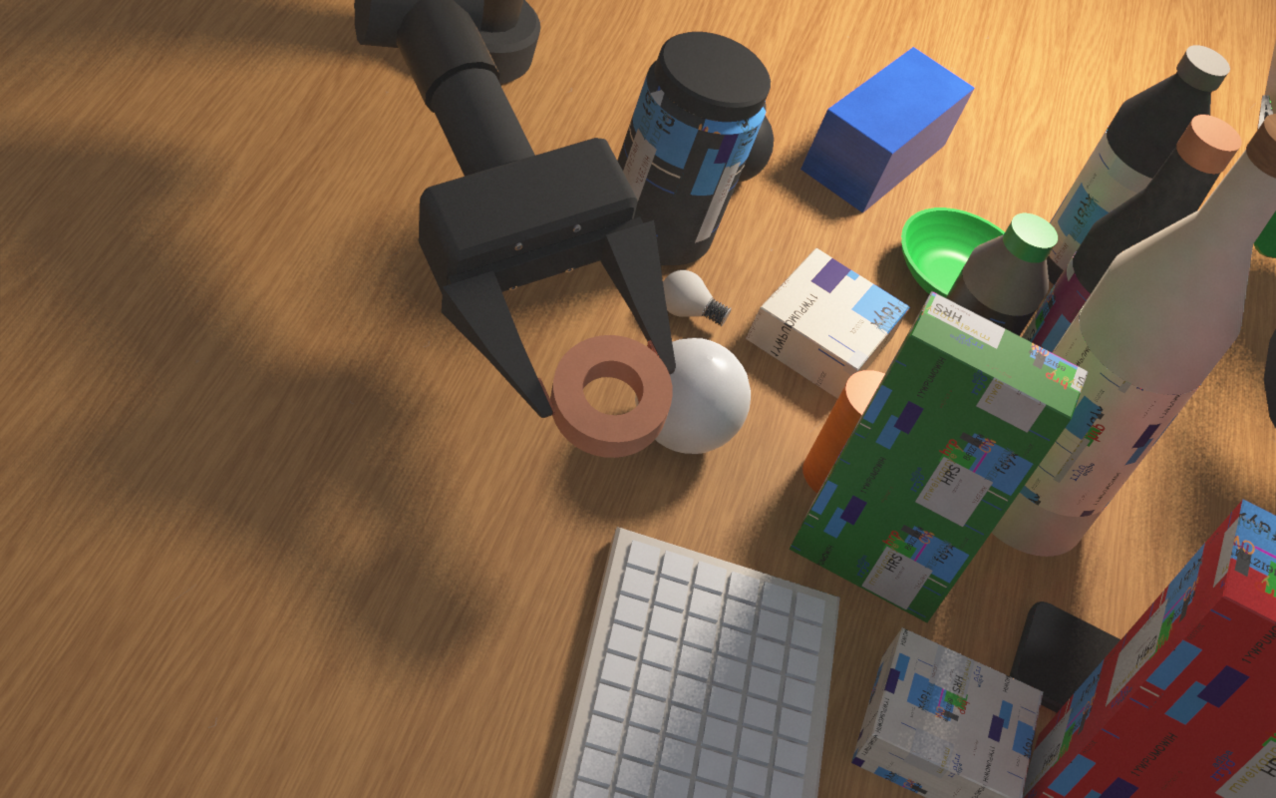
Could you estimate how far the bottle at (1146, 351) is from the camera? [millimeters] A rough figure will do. 878
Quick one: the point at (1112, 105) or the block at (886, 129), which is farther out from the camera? point at (1112, 105)
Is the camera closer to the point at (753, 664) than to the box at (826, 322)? Yes.
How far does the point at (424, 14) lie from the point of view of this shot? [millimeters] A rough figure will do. 950
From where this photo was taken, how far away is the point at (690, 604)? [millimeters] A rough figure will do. 889
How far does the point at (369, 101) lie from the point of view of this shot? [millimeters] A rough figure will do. 1112
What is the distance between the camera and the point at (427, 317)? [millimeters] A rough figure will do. 997
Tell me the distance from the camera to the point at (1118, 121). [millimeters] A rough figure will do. 1102
